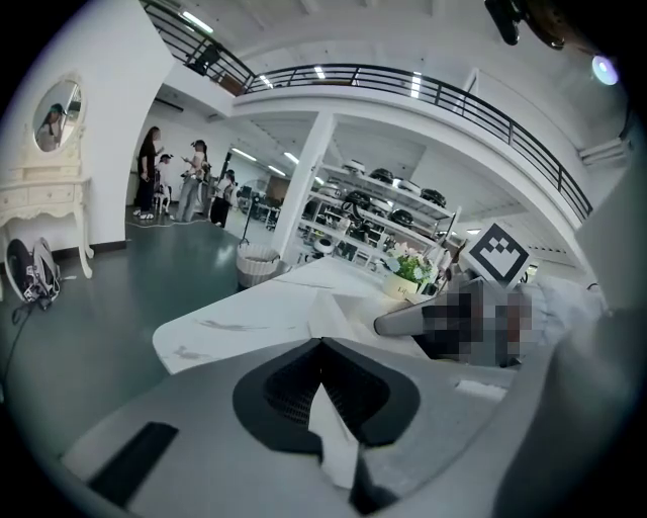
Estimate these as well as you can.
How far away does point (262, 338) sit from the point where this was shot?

0.6ft

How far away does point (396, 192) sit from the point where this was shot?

5.6ft

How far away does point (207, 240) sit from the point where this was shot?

7.2ft

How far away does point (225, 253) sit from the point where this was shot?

6.7ft

